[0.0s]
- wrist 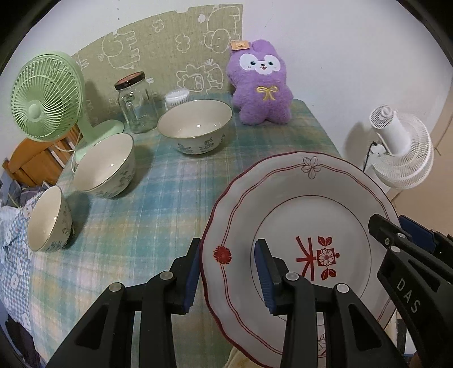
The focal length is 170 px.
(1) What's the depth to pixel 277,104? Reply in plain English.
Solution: It's about 31.1 centimetres away.
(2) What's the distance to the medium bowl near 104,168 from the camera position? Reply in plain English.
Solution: The camera is 26.3 centimetres from the medium bowl near 104,168.
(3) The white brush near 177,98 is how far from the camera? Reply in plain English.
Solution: Close to 30.4 centimetres.
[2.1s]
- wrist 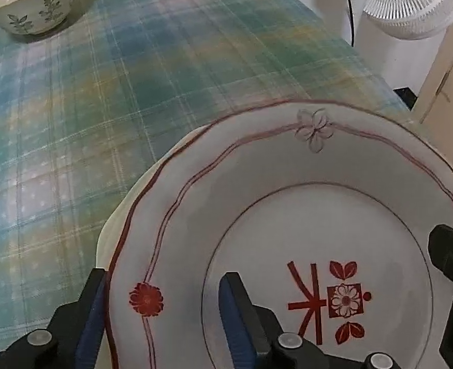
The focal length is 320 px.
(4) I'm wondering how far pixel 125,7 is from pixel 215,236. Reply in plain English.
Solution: Approximately 30.0 centimetres.
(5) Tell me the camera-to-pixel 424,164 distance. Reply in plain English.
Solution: Somewhere near 14.1 centimetres.
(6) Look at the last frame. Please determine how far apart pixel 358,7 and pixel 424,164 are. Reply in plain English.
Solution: My estimate is 53.6 centimetres.
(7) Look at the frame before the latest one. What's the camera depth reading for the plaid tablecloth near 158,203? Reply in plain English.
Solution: 25.1 centimetres or so.
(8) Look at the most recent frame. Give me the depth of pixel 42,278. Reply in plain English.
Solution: 15.8 centimetres from the camera.
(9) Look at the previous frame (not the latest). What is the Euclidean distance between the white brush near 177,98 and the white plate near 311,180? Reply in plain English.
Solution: Approximately 30.7 centimetres.
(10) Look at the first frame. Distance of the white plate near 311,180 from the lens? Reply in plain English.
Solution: The white plate near 311,180 sits about 13.9 centimetres away.
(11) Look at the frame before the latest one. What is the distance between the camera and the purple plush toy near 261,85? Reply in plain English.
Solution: 29.3 centimetres from the camera.
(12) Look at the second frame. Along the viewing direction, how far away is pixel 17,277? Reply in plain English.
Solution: Around 15.8 centimetres.
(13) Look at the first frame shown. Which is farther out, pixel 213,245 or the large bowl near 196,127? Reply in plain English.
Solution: The large bowl near 196,127, it's more distant.
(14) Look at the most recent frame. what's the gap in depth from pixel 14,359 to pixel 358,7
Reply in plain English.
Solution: Pixel 358,7 sits 46.6 centimetres further back.
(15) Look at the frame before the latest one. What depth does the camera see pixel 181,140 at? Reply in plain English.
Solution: About 23.1 centimetres from the camera.
